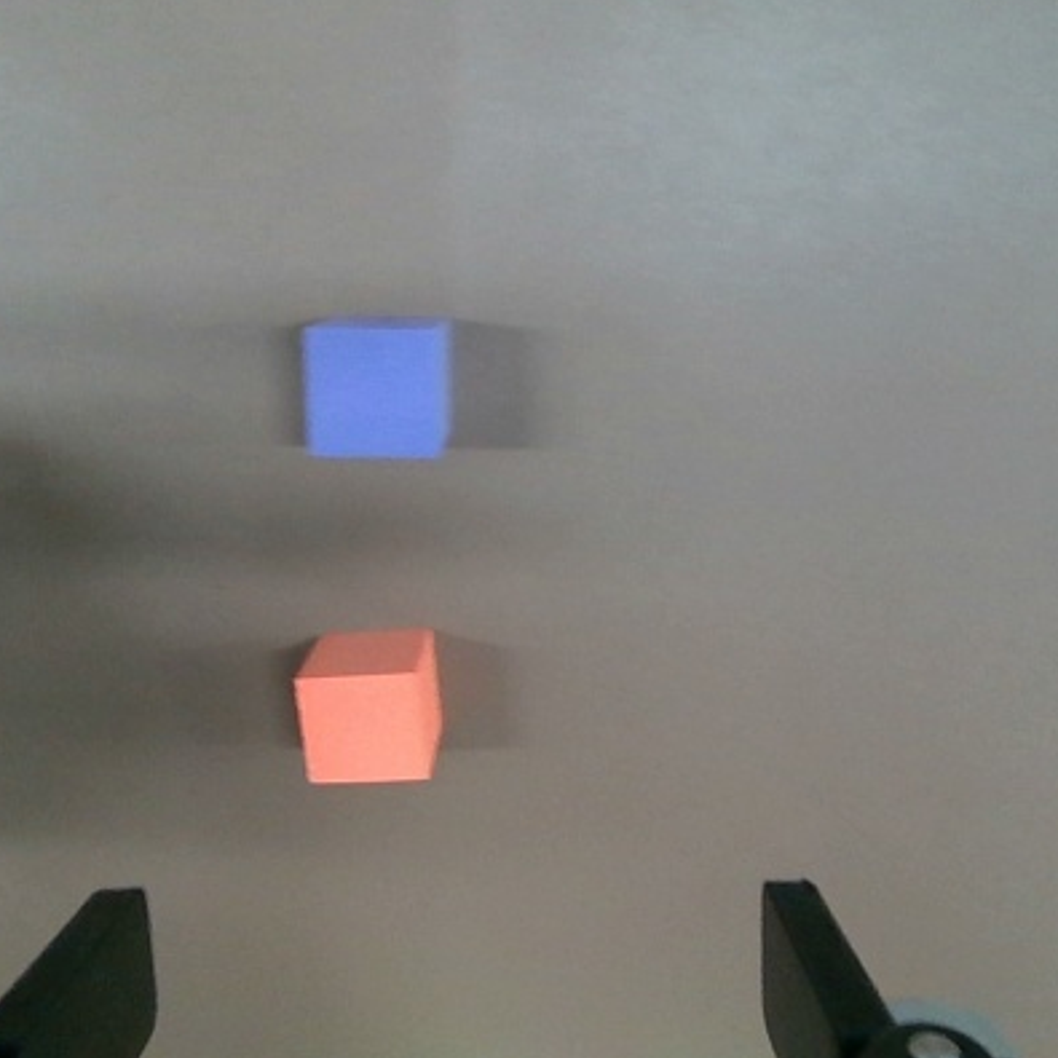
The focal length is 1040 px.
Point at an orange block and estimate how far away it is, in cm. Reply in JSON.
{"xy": [368, 695], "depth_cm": 52.6}
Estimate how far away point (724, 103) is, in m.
0.488
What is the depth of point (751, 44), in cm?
47.9
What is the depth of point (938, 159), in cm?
49.2
